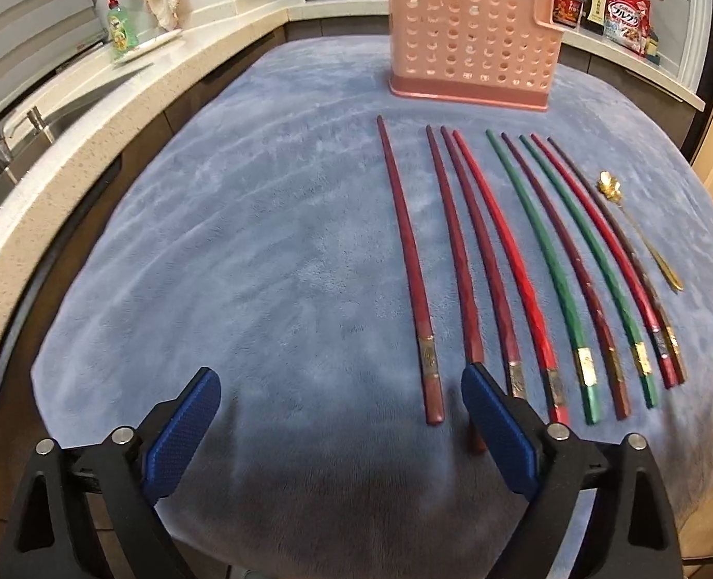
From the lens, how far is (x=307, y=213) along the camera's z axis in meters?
0.19

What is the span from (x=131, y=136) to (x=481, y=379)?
1.230 feet

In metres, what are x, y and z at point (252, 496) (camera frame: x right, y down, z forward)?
(-0.042, 0.089, 0.109)

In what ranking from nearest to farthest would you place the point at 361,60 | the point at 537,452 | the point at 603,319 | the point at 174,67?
the point at 537,452 → the point at 603,319 → the point at 174,67 → the point at 361,60

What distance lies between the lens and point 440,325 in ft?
0.49

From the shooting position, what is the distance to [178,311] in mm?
158

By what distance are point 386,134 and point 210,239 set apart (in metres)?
0.16

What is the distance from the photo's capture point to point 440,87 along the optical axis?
0.871 ft

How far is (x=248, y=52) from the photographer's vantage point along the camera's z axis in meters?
0.44

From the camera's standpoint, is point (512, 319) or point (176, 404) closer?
point (176, 404)

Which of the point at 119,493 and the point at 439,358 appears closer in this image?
the point at 119,493

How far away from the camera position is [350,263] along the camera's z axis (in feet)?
0.56

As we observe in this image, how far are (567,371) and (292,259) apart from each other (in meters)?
0.16

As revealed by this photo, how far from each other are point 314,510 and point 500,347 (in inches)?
4.39

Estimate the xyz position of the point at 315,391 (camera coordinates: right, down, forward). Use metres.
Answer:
(-0.018, 0.045, 0.135)

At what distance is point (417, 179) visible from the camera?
204 millimetres

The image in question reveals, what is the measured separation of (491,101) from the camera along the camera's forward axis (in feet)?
0.88
